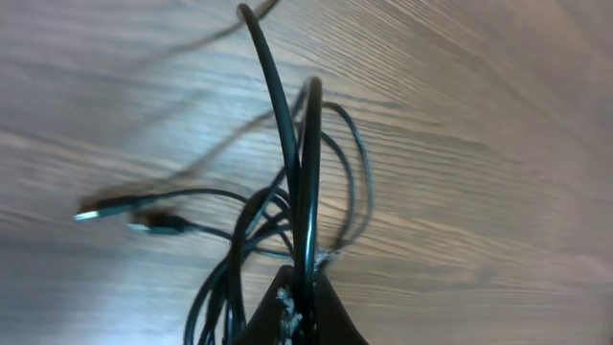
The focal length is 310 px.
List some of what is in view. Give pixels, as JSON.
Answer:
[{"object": "strand", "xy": [306, 164]}]

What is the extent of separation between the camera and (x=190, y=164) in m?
0.251

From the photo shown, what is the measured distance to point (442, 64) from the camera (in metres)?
0.369

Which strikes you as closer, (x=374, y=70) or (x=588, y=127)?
(x=374, y=70)

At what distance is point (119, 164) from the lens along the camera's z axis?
228 mm

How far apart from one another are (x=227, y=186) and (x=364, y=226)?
0.159 metres

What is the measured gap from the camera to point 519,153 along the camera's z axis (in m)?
0.465

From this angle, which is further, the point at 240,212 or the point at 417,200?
the point at 417,200

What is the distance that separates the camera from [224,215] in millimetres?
269

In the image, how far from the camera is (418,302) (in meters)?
0.400

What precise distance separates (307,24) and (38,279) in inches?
11.40

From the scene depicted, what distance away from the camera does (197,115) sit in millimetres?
250

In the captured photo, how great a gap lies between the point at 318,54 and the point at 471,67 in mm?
224

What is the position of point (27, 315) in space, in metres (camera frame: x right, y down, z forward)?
(-0.194, 0.099, 0.214)

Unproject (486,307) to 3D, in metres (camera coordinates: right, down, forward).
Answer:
(0.274, 0.206, 0.473)

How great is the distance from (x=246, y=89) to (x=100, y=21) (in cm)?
11.1

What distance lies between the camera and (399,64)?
33.9cm

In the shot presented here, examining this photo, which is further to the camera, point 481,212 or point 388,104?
point 481,212
